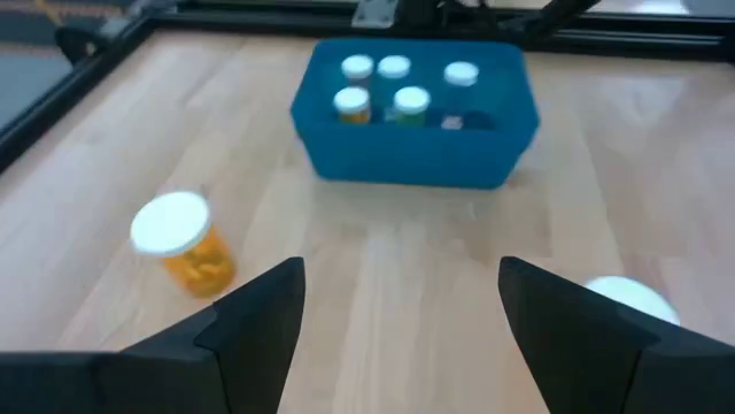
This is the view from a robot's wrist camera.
How far do the arm's fingertips sit from the white cap at (169, 228)?
a. 17 cm
b. 49 cm
c. 84 cm
d. 28 cm

a. 17 cm

How do I reposition the tool tip sideways and up or down so it's aimed at the small amber bottle at (353, 97)?
a. 2 cm right and 4 cm down
b. 2 cm left and 4 cm down
c. 2 cm left and 4 cm up
d. 2 cm right and 4 cm up

c. 2 cm left and 4 cm up

The small amber bottle at (353, 97) — how far ahead of the fingertips along the approach axis?
a. 21 cm
b. 10 cm

a. 21 cm

